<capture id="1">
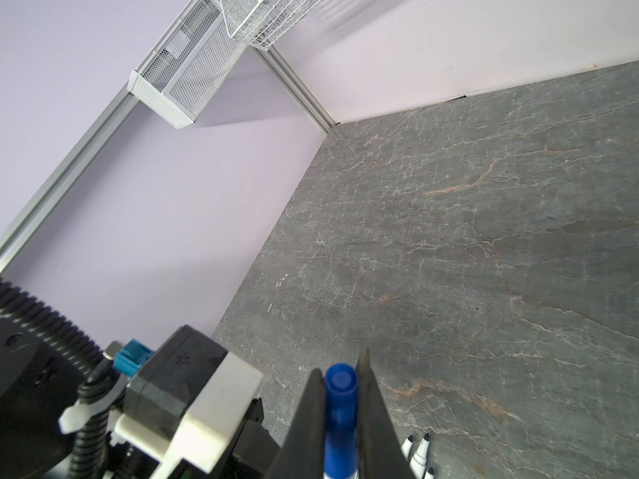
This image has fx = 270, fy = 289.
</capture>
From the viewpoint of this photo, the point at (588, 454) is 7.5 inches away.
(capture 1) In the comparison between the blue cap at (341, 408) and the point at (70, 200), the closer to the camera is the blue cap at (341, 408).
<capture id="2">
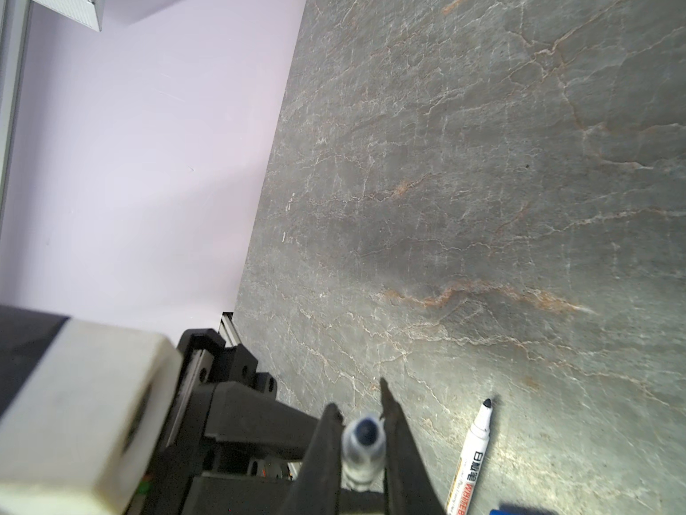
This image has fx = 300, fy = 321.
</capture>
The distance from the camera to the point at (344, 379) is 13.3 inches.
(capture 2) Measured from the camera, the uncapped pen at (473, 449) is 7.8 inches away.
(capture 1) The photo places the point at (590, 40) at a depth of 12.0 inches.
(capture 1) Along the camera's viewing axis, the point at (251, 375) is 5.1 inches out.
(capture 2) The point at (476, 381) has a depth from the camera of 8.4 inches.
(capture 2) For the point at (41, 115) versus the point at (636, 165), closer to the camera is the point at (636, 165).
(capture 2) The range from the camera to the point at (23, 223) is 20.4 inches.
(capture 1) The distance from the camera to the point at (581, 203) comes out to 10.3 inches.
